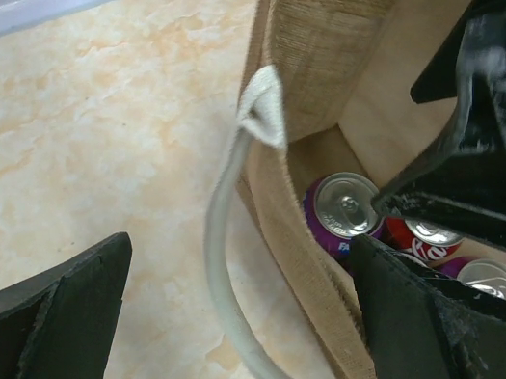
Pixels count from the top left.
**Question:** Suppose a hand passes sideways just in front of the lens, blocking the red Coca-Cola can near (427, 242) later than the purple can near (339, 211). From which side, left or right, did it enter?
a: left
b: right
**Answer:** a

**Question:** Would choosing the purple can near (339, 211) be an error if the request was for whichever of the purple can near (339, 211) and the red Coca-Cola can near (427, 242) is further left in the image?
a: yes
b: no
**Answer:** b

